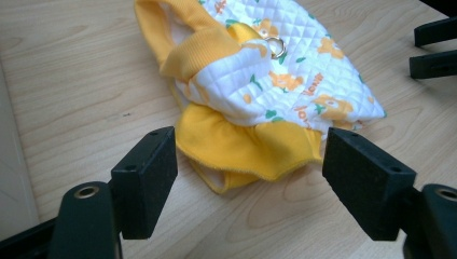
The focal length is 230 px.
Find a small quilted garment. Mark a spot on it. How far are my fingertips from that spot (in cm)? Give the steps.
Where the fingertips would meet: at (248, 145), depth ≈ 11.4 cm
Small quilted garment: at (267, 84), depth ≈ 17.0 cm
Forward = object depth - fingertip depth = 17.0 - 11.4 = 5.6 cm
Right of the fingertips ≈ 1.9 cm
Down from the fingertips ≈ -4.0 cm
Straight-line distance = √(forward² + right² + down²) = √(5.6² + 1.9² + (-4.0)²) = 7.1 cm
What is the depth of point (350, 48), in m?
0.261
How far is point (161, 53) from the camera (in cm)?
17.5
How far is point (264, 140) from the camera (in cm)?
13.4
